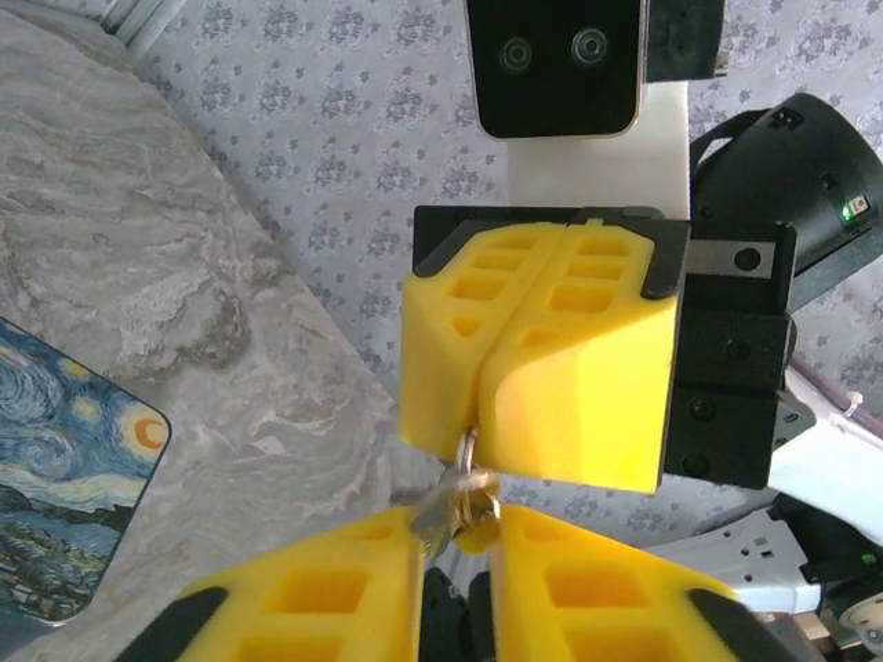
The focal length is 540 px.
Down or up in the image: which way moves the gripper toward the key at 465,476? Up.
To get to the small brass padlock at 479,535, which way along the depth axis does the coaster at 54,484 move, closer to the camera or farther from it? Closer.
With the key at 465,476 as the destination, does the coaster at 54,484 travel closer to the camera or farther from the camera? Closer.
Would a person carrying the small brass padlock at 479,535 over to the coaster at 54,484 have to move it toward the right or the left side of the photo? Left.
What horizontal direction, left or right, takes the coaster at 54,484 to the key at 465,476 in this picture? Right.
